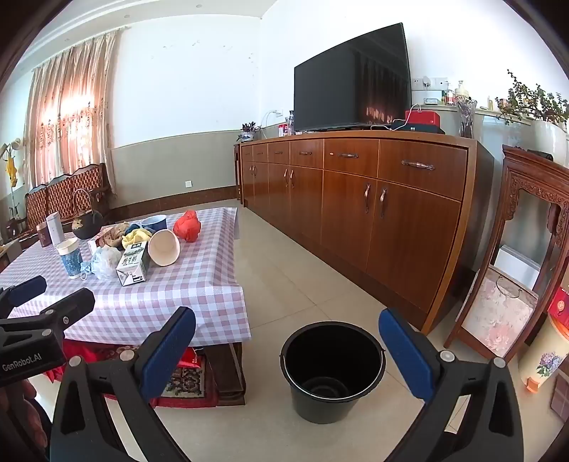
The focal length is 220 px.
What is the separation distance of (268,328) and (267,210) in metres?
1.297

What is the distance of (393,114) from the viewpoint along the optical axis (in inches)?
34.90

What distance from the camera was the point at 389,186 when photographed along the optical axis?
78.6 centimetres

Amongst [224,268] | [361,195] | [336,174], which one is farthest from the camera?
[336,174]

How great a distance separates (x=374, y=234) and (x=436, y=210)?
0.332 m

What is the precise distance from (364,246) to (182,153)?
2.564 metres

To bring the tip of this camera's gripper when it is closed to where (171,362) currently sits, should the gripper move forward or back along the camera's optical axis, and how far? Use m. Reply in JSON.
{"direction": "back", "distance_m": 0.053}

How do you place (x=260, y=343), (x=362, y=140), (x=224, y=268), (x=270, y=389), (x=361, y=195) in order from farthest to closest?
(x=361, y=195) → (x=362, y=140) → (x=260, y=343) → (x=270, y=389) → (x=224, y=268)

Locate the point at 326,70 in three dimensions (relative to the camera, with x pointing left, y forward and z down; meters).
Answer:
(-0.289, 1.196, -1.276)

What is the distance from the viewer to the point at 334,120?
129.6 centimetres

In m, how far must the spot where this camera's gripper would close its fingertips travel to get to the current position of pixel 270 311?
0.851

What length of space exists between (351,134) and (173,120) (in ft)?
8.082

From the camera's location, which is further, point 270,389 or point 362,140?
point 362,140

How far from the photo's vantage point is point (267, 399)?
0.550 meters

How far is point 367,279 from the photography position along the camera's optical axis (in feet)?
3.343

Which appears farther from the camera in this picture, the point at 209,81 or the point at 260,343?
the point at 209,81

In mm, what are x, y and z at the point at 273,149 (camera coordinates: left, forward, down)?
(105, 1612, -754)

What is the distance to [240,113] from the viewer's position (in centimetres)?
256.8

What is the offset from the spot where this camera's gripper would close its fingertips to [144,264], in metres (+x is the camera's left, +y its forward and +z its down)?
(0.277, 0.228, 0.001)

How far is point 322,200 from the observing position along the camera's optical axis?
1.213 meters

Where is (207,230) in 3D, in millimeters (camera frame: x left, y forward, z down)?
(220, 577, -40)

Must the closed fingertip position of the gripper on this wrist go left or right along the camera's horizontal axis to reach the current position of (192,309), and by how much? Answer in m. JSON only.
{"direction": "left", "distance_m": 0.161}

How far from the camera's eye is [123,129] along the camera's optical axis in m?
1.935

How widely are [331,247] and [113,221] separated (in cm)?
278.5

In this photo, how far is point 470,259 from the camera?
72.3 cm

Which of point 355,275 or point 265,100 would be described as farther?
point 265,100

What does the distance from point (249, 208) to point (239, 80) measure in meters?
1.904
